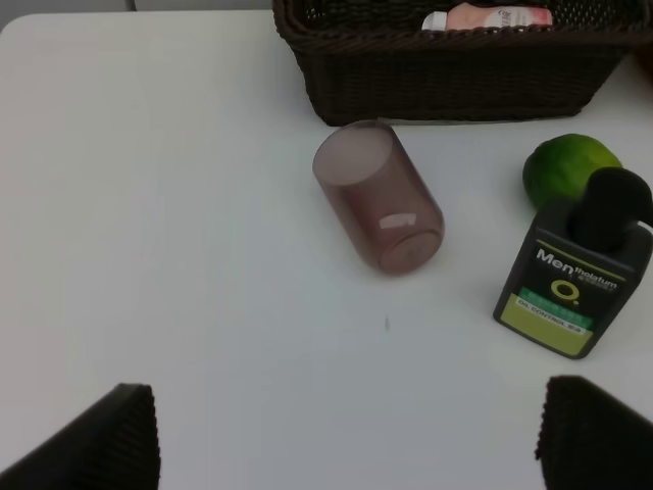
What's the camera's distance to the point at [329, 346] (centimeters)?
41.0 cm
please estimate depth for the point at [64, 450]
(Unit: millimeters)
94 mm
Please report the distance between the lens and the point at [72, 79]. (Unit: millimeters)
562 mm
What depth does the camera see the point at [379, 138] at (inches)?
17.0 in
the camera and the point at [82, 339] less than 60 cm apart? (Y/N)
Y
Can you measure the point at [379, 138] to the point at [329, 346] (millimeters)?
148 mm
